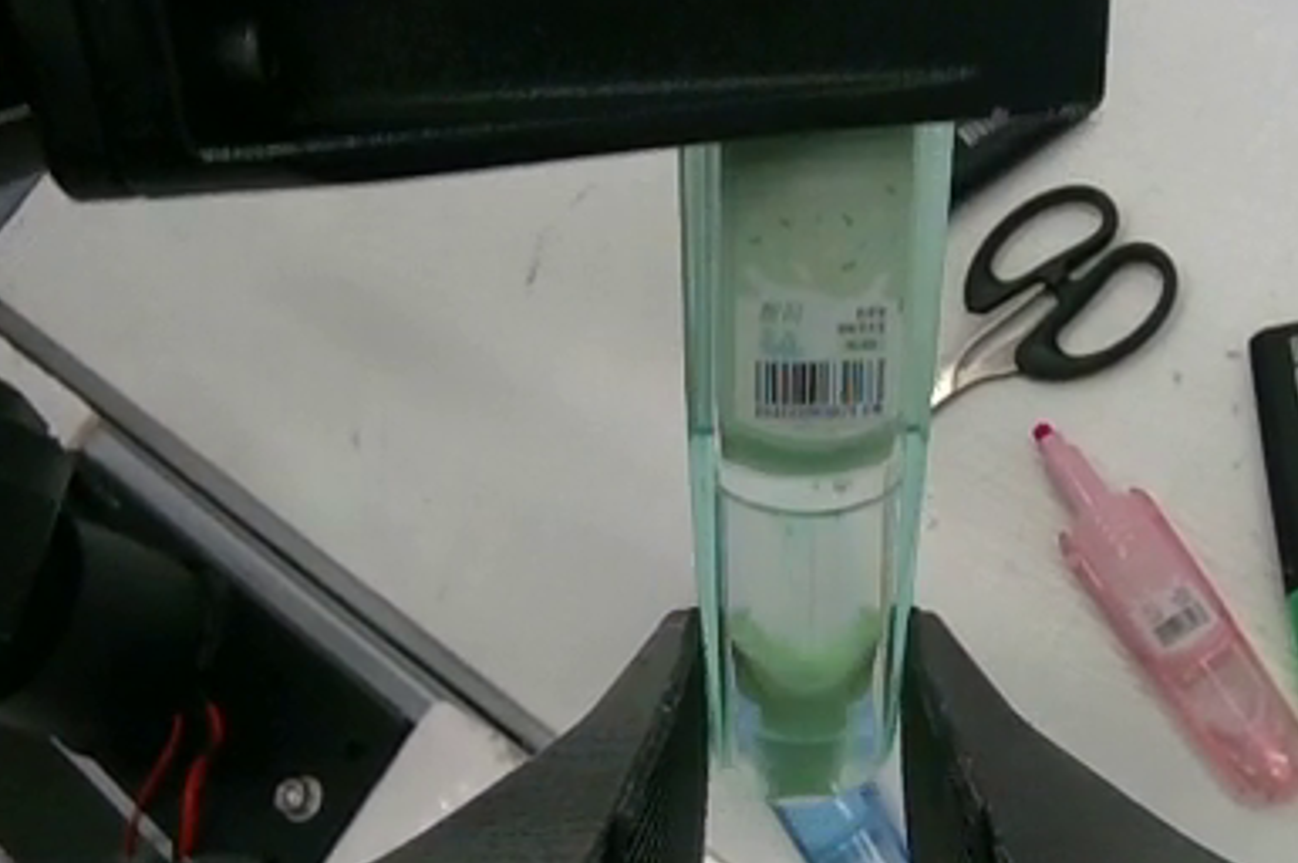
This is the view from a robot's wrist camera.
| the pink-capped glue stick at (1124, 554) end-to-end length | 4.5 inches. |
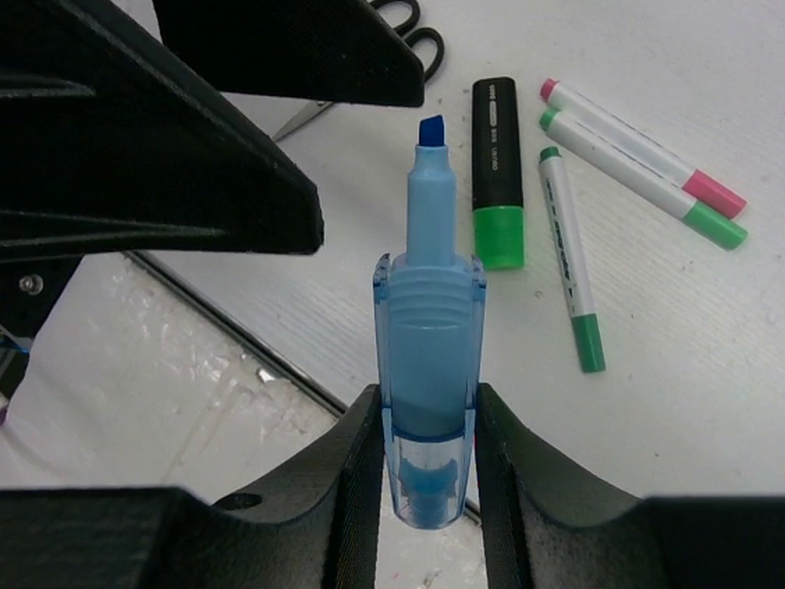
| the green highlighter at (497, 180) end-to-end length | 4.1 inches. |
